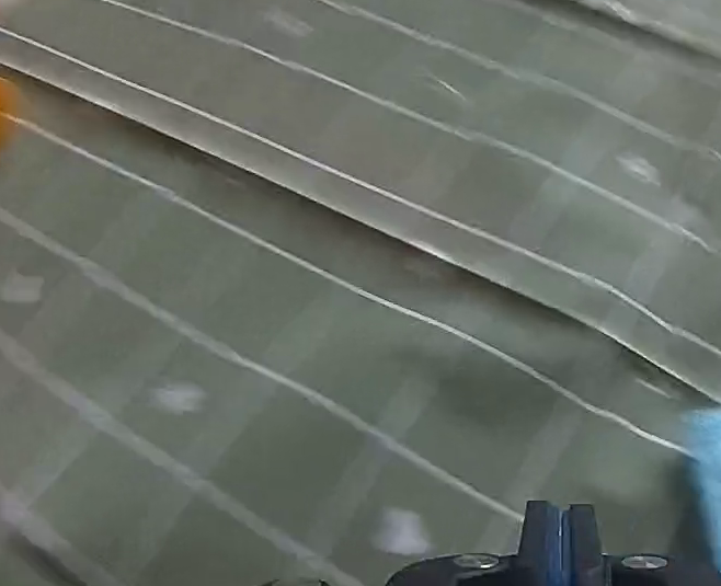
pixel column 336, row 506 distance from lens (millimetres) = 271
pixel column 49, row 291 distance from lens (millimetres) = 338
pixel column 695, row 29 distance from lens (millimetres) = 393
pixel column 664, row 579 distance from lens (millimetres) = 92
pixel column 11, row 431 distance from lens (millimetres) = 299
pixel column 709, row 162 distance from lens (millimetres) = 339
